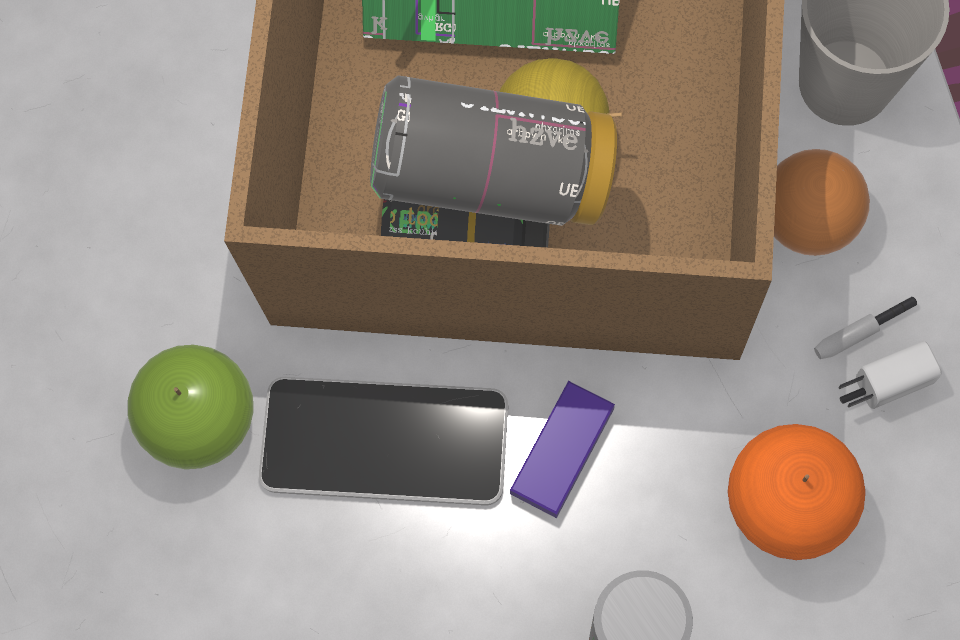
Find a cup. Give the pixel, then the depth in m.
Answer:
(863, 46), 1.179 m

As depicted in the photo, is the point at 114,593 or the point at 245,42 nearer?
the point at 114,593

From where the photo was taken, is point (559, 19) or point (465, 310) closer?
point (465, 310)

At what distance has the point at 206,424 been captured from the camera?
106.3cm

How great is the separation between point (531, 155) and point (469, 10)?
0.18 m

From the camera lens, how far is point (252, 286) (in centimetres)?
106.4

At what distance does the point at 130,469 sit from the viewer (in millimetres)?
1123

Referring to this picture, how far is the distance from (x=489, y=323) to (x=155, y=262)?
0.23 m

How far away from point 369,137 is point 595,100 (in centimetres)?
16.6

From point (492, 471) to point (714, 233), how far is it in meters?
0.21

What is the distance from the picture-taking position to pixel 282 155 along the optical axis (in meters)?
1.09

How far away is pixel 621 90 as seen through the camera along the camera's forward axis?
1.18 m

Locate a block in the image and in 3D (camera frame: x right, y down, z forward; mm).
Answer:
[562, 449], at (51, 80, 1099)

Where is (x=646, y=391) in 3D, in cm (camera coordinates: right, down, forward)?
(10.5, 4.5, 112.4)

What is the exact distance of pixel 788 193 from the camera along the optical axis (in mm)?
1094

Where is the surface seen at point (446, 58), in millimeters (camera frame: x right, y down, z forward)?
(-22, -174, 1189)

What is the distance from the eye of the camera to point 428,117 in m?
1.00

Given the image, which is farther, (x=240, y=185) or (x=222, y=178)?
(x=222, y=178)

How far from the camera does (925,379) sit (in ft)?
3.58
